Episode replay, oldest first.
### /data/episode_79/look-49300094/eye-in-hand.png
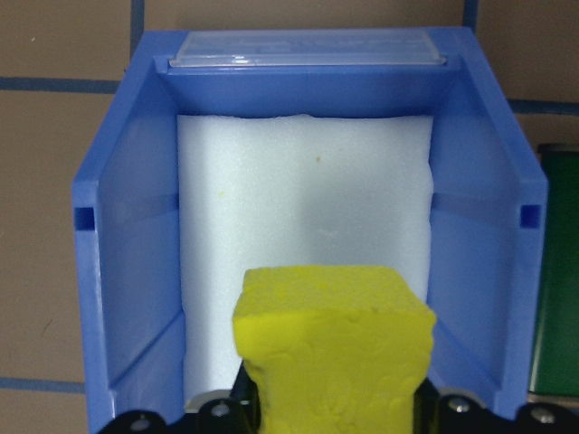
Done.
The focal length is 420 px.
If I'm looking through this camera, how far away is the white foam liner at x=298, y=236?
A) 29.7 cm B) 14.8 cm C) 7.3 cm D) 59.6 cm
A
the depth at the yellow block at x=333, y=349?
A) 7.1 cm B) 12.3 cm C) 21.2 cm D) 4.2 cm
B
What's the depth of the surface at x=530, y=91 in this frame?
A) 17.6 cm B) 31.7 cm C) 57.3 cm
B
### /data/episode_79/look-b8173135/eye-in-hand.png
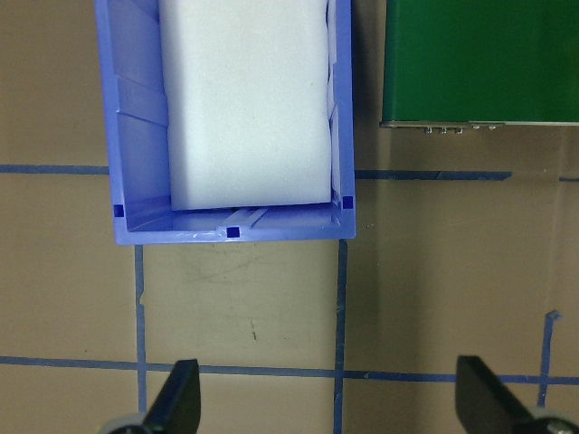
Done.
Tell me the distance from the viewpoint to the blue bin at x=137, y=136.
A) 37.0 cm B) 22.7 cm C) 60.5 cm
A
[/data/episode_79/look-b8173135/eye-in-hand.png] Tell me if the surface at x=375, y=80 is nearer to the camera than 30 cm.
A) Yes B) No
B
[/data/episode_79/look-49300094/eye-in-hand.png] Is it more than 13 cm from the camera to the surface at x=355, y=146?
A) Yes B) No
A
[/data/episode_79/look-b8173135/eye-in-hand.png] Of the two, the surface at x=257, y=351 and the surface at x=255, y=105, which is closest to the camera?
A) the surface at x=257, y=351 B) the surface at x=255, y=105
B
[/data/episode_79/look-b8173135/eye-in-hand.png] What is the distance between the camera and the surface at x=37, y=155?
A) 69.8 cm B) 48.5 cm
B
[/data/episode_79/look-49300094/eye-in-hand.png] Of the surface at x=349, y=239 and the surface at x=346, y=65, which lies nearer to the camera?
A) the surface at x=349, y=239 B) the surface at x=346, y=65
B
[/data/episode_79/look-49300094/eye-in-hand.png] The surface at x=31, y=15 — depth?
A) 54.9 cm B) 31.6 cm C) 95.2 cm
B
